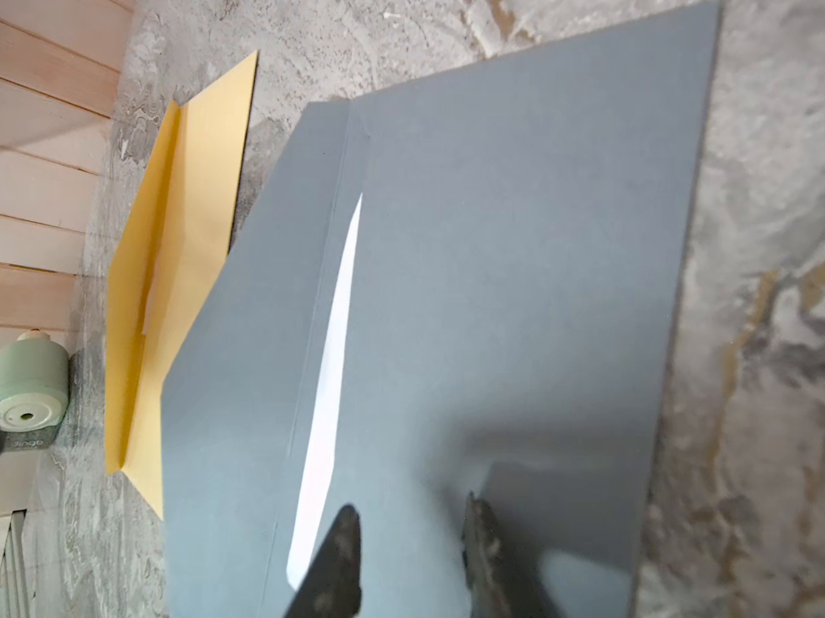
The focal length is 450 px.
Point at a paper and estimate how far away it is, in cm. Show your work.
Pixel: (170, 254)
Endpoints: (116, 471), (211, 85)
Span in the image = √((211 − 116)² + (471 − 85)²) = 398 px
Physical span ≈ 22.5 cm
Depth = focal length × physical span ÷ span in the image = 450 × 22.5 ÷ 398 = 25.4 cm
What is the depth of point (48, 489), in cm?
41.7
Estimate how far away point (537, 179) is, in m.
0.10
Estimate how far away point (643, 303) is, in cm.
8.1
